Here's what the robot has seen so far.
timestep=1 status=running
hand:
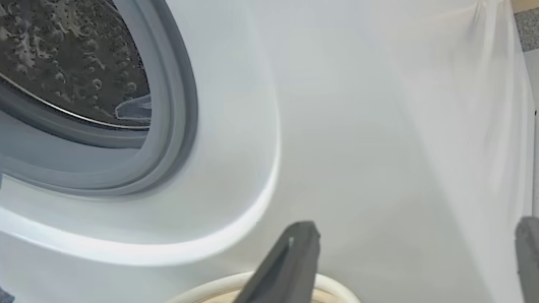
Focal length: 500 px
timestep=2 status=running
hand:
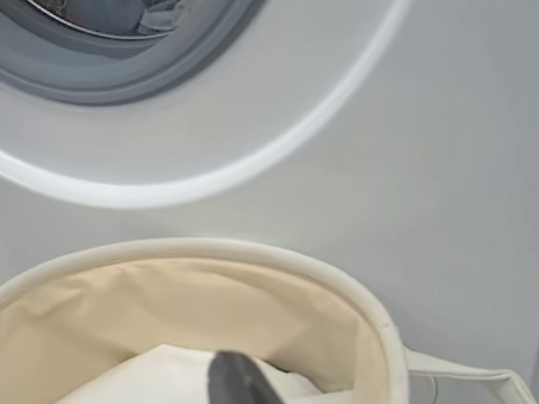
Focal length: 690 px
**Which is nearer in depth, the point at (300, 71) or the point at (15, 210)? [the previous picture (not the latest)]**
The point at (300, 71).

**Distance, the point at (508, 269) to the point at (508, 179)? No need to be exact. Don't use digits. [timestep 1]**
Four inches.

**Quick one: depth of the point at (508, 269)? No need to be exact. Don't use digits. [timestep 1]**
Seventeen inches.

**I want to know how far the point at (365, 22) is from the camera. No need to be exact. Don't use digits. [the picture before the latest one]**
Eleven inches.

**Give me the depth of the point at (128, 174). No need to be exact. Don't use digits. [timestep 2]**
Twenty-two inches.

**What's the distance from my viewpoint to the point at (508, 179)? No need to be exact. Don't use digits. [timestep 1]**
Twenty inches.

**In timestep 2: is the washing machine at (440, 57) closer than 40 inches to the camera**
Yes.

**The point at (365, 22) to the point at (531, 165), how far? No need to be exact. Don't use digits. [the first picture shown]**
Nineteen inches.

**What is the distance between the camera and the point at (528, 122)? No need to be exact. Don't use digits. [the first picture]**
Twenty-seven inches.

